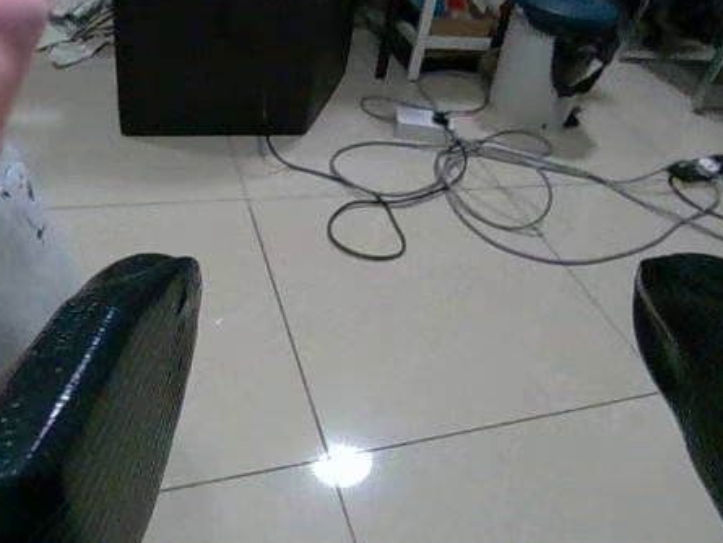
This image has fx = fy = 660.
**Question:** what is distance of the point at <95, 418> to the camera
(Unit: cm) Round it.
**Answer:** 6 cm

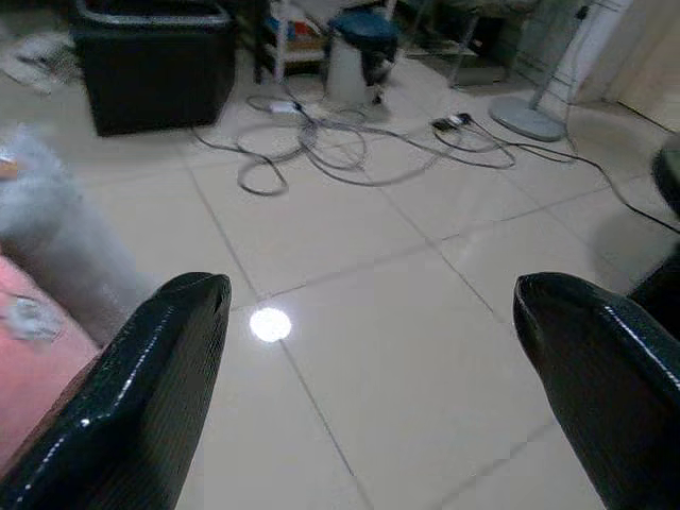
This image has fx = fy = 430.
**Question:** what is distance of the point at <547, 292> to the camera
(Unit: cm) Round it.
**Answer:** 9 cm

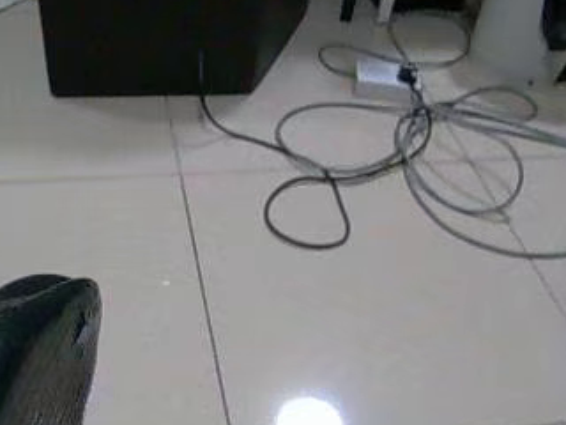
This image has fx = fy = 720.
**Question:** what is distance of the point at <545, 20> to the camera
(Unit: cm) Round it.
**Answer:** 138 cm

